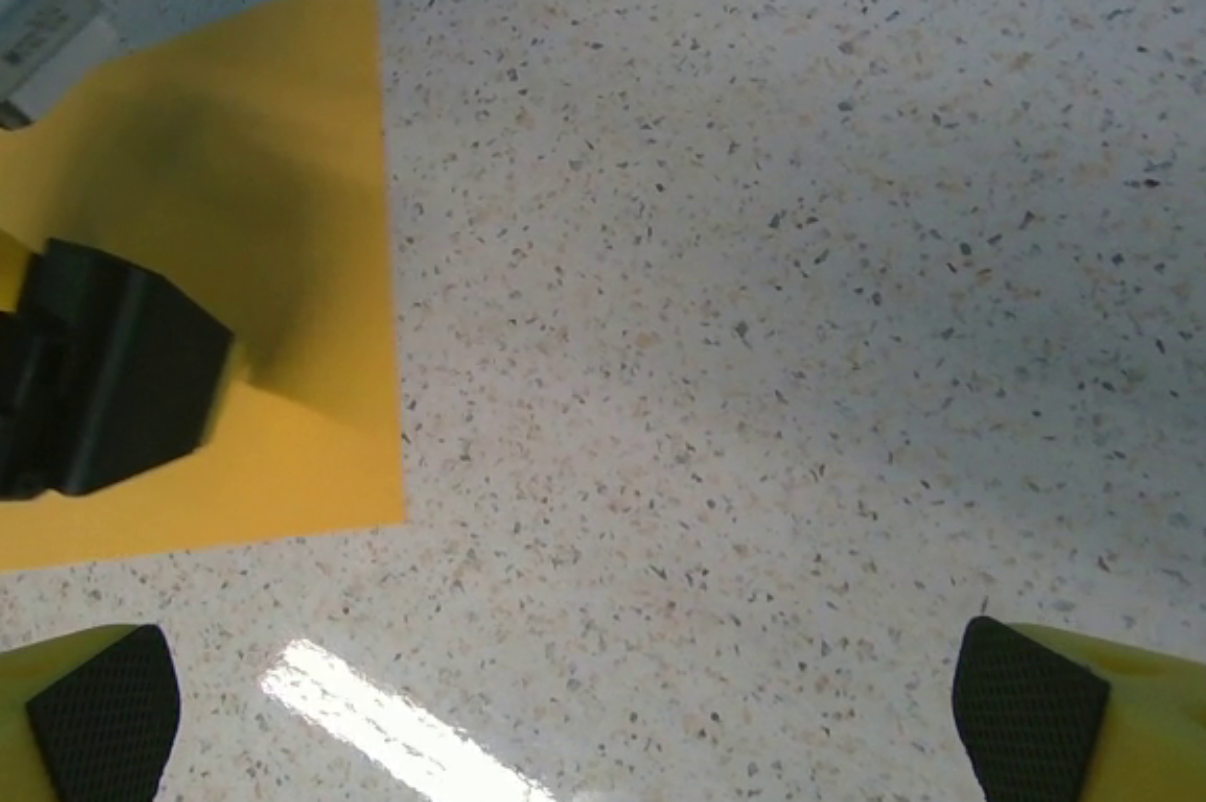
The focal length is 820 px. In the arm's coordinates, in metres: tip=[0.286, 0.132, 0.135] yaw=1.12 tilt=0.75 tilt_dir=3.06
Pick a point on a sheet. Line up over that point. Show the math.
Sheet: pixel (281, 249)
Where the gripper would land: (723, 599)
Offset right in the image ~ -0.143 m
Offset up in the image ~ 0.114 m
Image right, in the arm's axes = (cos(yaw), sin(yaw)) = (cos(1.12), sin(1.12)) = (0.436, 0.900)
Image up, in the arm's axes = (-sin(yaw), cos(yaw)) = (-0.900, 0.436)
Move = offset right * image right + offset up * image up = -0.143 * (0.436, 0.900) + 0.114 * (-0.900, 0.436) = (-0.165, -0.079) m
New position = tip + move = (0.286, 0.132) + (-0.165, -0.079) = (0.121, 0.053) m
Length of the move = sqrt((-0.165)**2 + (-0.079)**2) = 0.183 m
Lined up already (within 0.02 m)? 0.183 >= 0.02, so no
